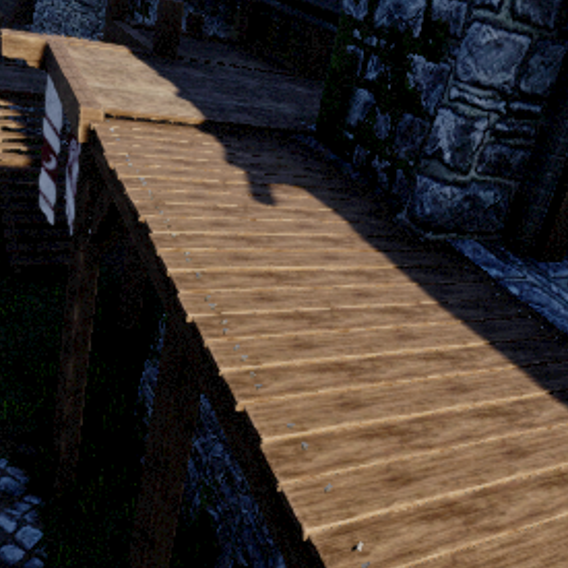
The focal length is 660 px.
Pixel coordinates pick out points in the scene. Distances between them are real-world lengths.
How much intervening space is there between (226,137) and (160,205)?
8.78ft

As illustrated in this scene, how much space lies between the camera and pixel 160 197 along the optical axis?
633cm

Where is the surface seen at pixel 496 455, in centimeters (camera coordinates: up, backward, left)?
(-100, -383, -127)

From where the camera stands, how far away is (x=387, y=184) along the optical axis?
24.9 feet

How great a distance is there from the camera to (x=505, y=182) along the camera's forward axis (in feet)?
21.7

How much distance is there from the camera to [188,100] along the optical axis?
9.40m

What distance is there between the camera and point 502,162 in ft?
21.2

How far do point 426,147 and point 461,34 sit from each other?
3.90 feet

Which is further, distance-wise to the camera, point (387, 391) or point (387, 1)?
point (387, 1)

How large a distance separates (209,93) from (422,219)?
4.75 meters

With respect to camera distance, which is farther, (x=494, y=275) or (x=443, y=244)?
(x=443, y=244)

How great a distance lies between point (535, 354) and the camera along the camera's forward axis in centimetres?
500

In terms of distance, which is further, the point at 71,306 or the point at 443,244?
the point at 71,306

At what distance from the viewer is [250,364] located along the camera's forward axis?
13.8 ft

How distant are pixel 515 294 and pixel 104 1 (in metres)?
21.4

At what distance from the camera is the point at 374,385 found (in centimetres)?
426

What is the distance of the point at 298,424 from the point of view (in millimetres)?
3791

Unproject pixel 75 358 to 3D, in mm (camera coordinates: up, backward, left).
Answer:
(-975, -9713, 2766)

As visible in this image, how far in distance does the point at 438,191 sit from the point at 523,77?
137 cm

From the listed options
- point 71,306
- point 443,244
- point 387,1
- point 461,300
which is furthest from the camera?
point 71,306

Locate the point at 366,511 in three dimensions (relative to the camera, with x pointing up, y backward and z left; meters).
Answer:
(-1.10, -3.30, -0.43)

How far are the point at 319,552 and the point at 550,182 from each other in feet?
15.2

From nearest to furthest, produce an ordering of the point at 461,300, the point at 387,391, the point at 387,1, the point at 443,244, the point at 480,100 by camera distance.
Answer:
the point at 387,391, the point at 461,300, the point at 480,100, the point at 443,244, the point at 387,1
